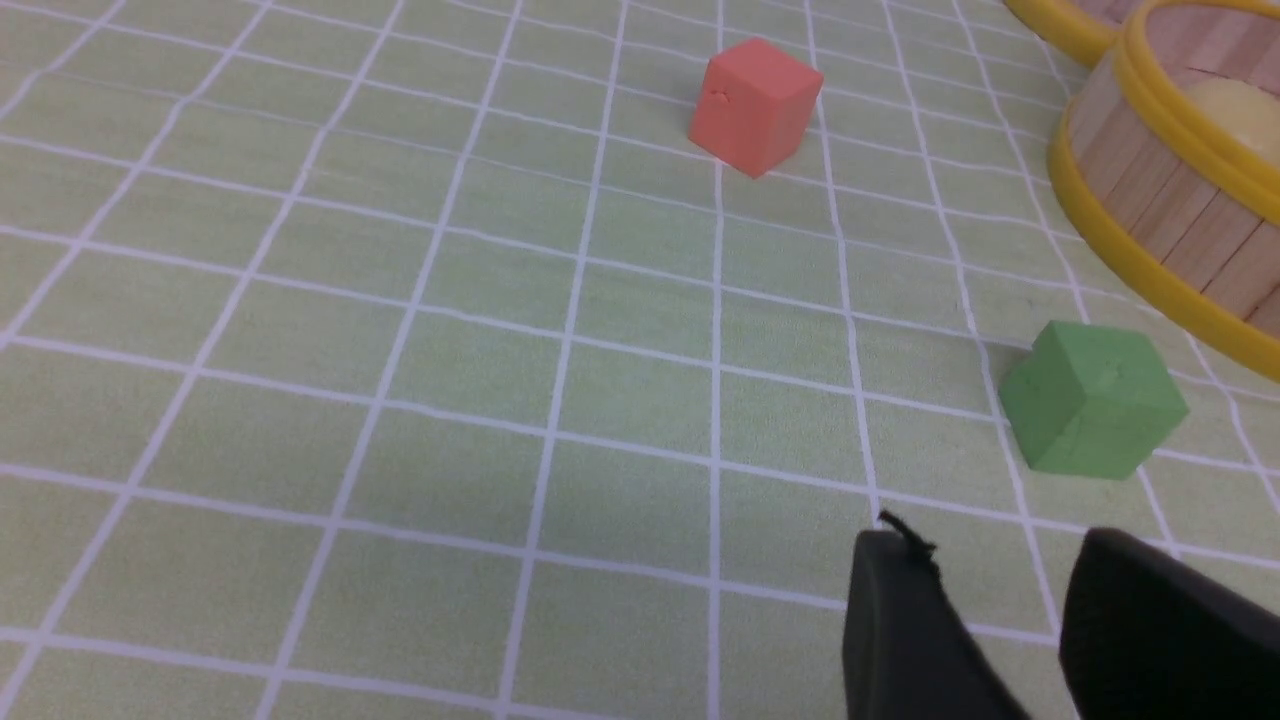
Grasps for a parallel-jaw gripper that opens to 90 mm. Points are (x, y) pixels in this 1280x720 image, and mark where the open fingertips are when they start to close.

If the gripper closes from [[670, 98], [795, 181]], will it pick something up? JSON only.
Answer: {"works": true}

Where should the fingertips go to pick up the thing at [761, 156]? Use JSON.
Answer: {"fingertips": [[694, 97], [804, 163]]}

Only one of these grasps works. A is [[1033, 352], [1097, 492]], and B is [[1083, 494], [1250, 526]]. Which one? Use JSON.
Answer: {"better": "A", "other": "slips"}

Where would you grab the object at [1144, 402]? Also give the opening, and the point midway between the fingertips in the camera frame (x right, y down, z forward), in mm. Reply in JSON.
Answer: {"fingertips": [[953, 391], [1177, 433]], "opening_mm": 79, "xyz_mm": [137, 14, 295]}

